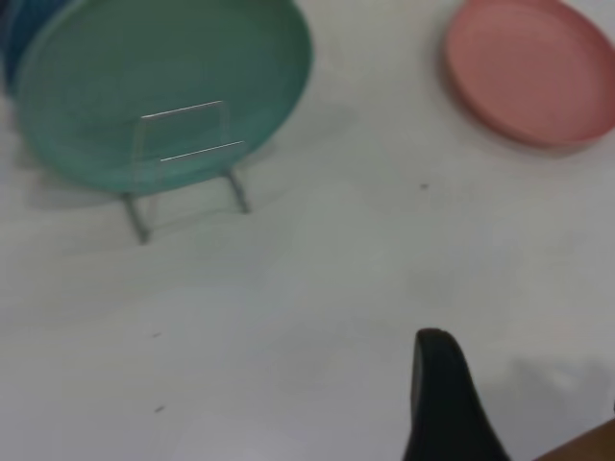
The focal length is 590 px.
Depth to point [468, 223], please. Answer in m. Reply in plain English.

In this image, the depth of point [468, 223] is roughly 0.515 m.

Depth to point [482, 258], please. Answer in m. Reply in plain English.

In this image, the depth of point [482, 258] is roughly 0.499 m.

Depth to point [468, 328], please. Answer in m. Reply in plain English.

In this image, the depth of point [468, 328] is roughly 0.463 m.

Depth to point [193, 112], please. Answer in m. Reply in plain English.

In this image, the depth of point [193, 112] is roughly 0.406 m.

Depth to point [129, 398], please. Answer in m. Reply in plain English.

In this image, the depth of point [129, 398] is roughly 0.389 m.

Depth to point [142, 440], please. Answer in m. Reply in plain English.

In this image, the depth of point [142, 440] is roughly 0.378 m.

